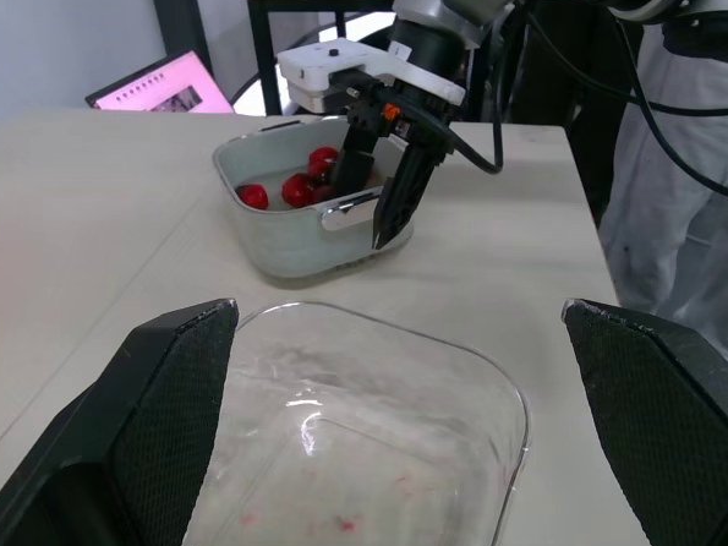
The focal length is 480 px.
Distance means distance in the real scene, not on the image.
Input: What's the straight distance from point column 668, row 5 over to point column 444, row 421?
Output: 287 millimetres.
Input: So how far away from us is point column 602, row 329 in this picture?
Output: 87 millimetres.
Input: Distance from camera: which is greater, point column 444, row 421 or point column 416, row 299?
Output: Point column 416, row 299.
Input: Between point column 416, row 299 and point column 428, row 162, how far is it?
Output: 110 millimetres.
